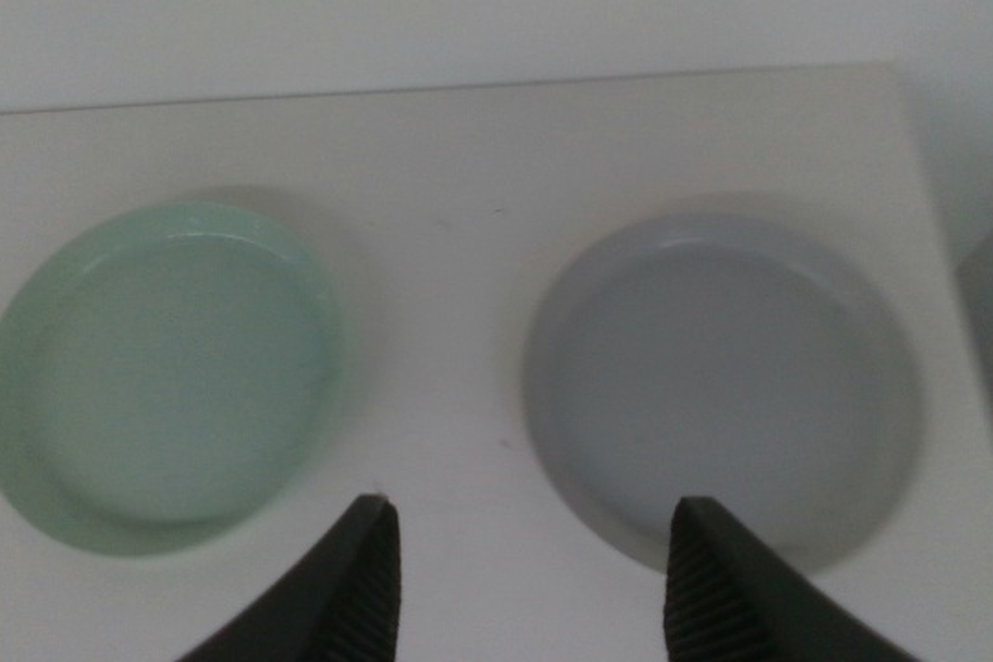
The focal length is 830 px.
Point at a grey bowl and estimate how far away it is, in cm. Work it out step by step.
Position in the image: (719, 387)
Edges: (522, 386), (921, 396)
Size in pixels = sqrt((921 - 522)^2 + (396 - 386)^2) = 399 px
Real size: about 19.1 cm
Distance from the camera = focal length * real size / size in pixels = 830 * 19.1 / 399 = 39.7 cm
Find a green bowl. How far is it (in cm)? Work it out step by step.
Position in the image: (159, 376)
Edges: (23, 516), (299, 241)
Size in pixels = sqrt((299 - 23)^2 + (516 - 241)^2) = 390 px
Real size: about 19.1 cm
Distance from the camera = focal length * real size / size in pixels = 830 * 19.1 / 390 = 40.6 cm
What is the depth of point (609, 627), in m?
0.371
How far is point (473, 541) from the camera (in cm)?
39.3
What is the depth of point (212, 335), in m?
0.440
